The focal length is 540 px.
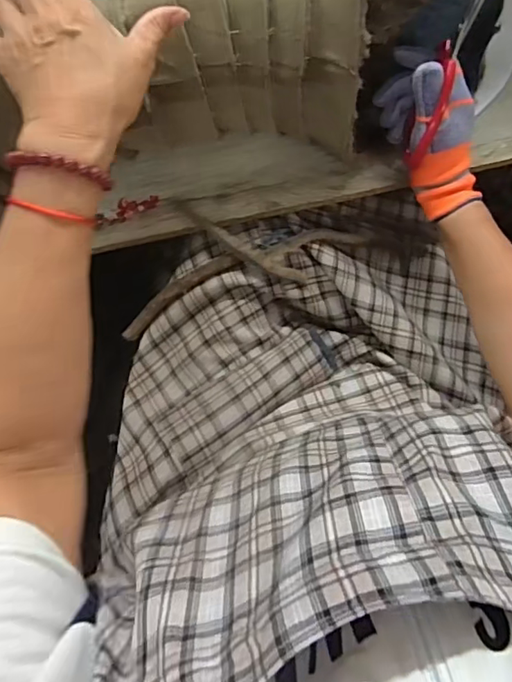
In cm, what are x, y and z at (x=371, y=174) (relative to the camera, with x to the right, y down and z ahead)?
(11.2, -16.2, 49.6)

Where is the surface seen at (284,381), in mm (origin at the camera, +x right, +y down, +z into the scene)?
(28, 30, 511)

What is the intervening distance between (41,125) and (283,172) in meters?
0.247

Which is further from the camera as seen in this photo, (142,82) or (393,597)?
(142,82)

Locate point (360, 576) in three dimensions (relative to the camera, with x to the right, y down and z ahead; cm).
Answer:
(4.1, 8.4, 22.3)

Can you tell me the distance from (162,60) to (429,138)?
0.719 ft

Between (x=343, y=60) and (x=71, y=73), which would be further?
(x=343, y=60)

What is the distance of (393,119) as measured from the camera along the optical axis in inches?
17.88

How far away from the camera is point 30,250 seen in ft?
1.055

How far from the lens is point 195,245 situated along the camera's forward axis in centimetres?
51.6

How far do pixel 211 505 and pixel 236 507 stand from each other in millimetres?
19

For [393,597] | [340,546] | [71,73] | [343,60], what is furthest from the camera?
[343,60]

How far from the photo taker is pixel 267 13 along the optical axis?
0.369 metres

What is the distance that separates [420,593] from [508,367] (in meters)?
0.244

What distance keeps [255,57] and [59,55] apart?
148mm

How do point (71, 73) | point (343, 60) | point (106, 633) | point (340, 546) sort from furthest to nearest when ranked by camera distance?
point (343, 60) → point (71, 73) → point (106, 633) → point (340, 546)

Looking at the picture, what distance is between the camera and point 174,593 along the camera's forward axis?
26.9 cm

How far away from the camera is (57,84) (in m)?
0.315

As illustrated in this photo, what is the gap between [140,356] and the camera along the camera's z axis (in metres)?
0.518

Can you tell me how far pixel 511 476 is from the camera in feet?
0.888

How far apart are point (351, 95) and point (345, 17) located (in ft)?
0.200

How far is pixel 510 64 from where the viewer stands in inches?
19.00

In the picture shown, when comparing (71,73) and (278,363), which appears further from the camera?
(278,363)
